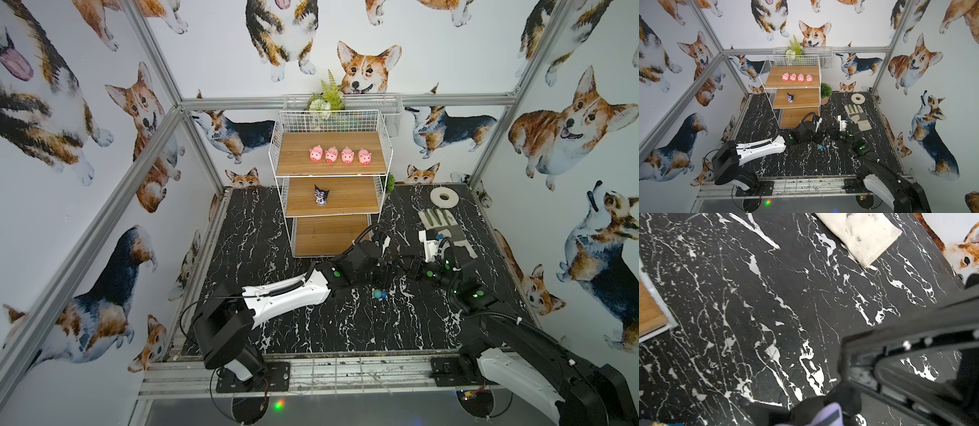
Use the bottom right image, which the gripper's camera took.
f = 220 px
Which is the closer of the two, the black marble table at pixel column 731, row 274 or the point at column 875, row 300?
Answer: the black marble table at pixel column 731, row 274
quick q: the point at column 909, row 223 under 820 millimetres from the cam?
Answer: yep
Which one is closer to the lens, the point at column 702, row 420 or the point at column 785, row 331, in this image?
Answer: the point at column 702, row 420
Camera distance of the point at column 668, row 283? A rough figure will do.
Answer: about 252 millimetres
The point at column 775, row 399 — depth? A rough figure will do.
Answer: about 243 millimetres
What depth does the camera see the point at column 958, row 268 at? A rough figure will do.
Answer: about 481 millimetres
